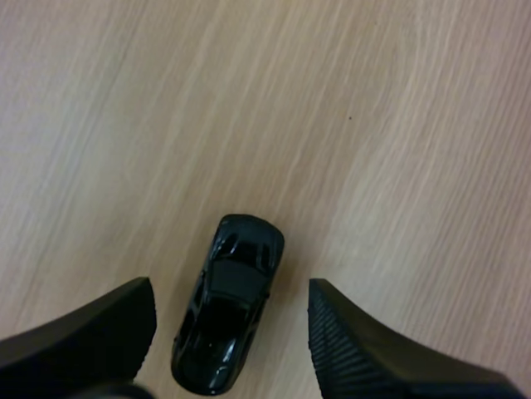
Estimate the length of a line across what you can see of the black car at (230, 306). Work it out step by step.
Actual size ≈ 2.7 cm
Endpoints: (193, 292), (259, 318)
Size in pixels = √((259 − 193)² + (318 − 292)²) = 71 px
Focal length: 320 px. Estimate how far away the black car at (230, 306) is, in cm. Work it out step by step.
Distance = focal length × actual size / size in pixels = 320 × 2.7 / 71 = 12.2 cm
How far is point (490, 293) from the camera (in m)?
0.148
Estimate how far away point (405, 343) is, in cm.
7.3
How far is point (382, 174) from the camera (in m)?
0.144
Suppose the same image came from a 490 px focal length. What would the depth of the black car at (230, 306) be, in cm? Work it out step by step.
Distance = focal length × actual size / size in pixels = 490 × 2.7 / 71 = 18.6 cm
